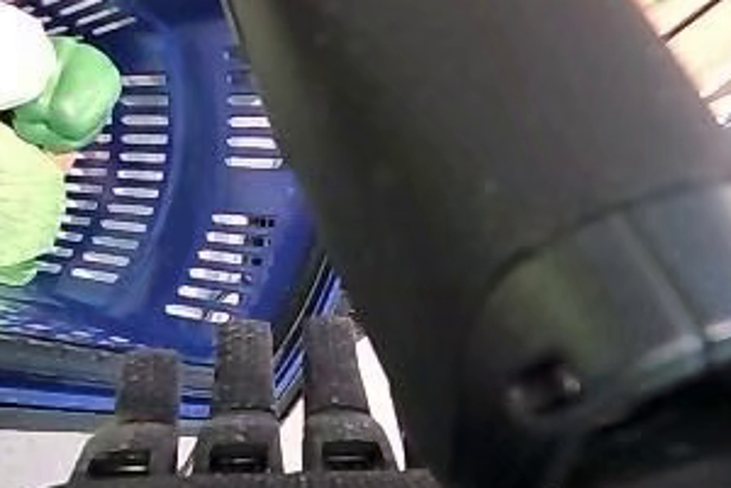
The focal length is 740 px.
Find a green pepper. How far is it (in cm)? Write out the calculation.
Pixel: (67, 91)
Endpoints: (42, 150), (97, 49)
Apparent size = √((97 − 42)² + (150 − 49)²) = 115 px
Actual size ≈ 8.3 cm
Depth = focal length × actual size / apparent size = 740 × 8.3 / 115 = 53.4 cm
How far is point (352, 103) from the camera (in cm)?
7.0
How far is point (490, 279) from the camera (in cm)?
5.9
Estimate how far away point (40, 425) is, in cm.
34.9
